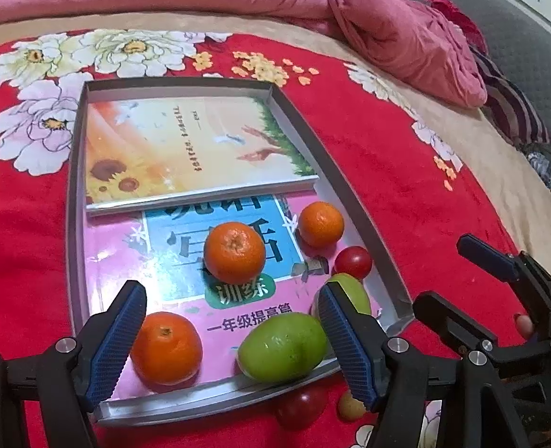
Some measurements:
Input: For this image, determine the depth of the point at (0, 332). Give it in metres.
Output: Estimated at 0.119 metres.
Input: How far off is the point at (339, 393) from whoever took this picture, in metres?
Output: About 0.185 metres from the camera.
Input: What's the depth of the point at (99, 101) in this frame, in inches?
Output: I'd estimate 9.6 inches.
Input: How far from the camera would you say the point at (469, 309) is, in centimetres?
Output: 26.5 centimetres.
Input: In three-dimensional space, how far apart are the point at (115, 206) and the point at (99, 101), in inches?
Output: Looks like 5.6 inches.
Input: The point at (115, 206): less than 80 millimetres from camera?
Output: No
